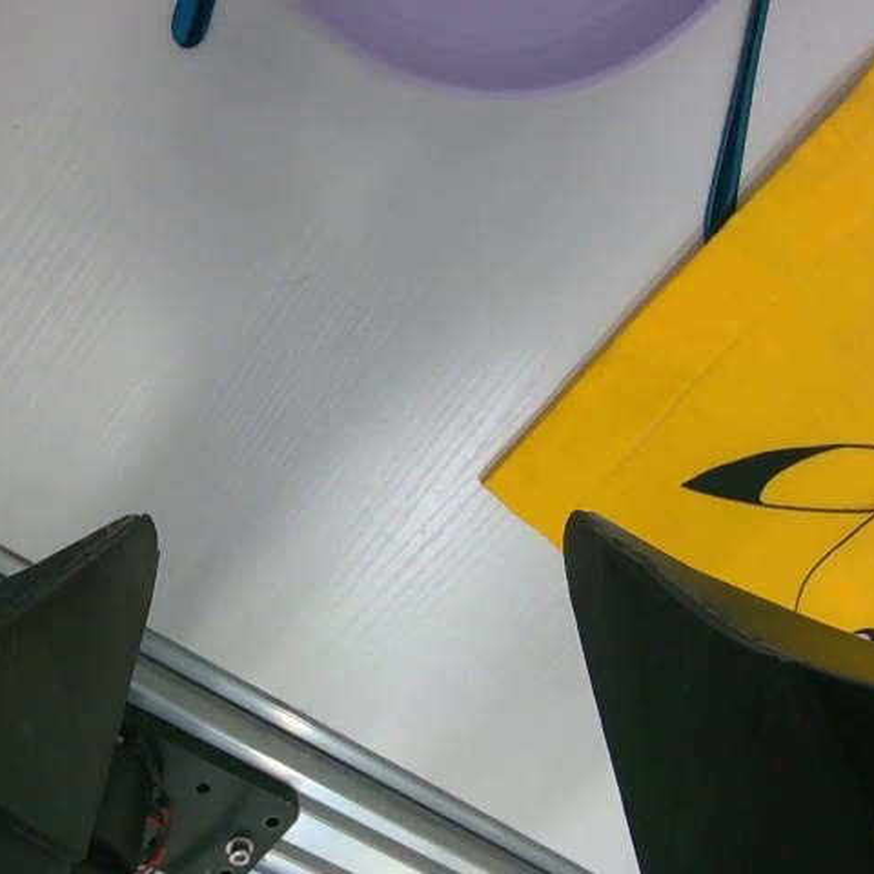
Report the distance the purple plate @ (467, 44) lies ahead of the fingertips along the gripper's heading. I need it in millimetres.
181
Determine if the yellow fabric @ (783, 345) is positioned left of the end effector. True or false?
false
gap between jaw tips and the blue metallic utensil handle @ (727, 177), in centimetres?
22
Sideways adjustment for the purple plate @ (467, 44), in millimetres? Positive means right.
37
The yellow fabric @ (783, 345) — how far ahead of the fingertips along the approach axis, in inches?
5
